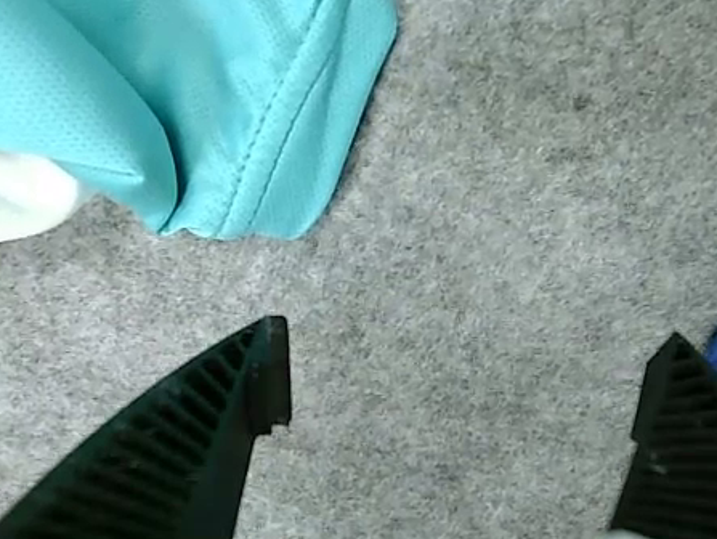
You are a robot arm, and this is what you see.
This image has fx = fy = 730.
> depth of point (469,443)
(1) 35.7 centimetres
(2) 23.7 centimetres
2
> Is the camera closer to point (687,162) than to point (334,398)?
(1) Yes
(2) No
1
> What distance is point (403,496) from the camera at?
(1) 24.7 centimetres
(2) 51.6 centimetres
1
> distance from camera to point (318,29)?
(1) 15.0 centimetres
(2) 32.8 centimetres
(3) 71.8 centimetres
1
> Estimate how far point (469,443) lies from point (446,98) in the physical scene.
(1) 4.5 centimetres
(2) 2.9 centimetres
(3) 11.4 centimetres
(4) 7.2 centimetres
3
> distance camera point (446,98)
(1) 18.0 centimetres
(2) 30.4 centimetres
1
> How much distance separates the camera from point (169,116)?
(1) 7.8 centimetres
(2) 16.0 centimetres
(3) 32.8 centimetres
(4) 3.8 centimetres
2
